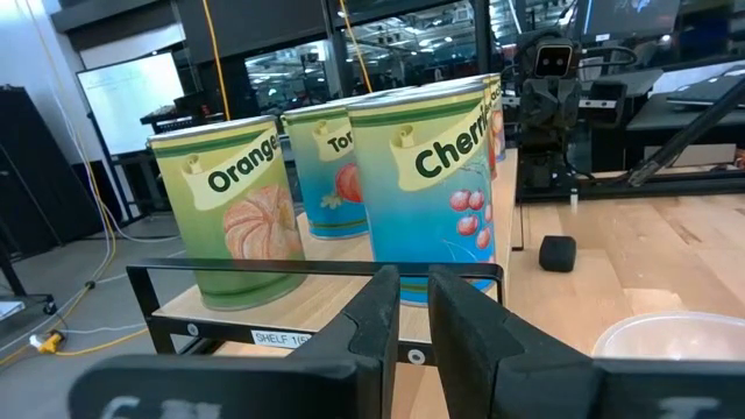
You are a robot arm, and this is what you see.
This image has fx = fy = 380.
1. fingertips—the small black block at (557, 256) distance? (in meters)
I'd put it at 0.423 meters.
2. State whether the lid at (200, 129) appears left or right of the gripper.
For the lid at (200, 129), it's left.
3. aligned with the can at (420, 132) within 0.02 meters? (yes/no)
No
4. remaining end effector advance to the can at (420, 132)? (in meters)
Approx. 0.062 meters.
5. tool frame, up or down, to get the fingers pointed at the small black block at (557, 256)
It's down in the gripper's frame.
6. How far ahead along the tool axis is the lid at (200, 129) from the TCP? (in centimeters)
Approximately 9.1 centimeters.
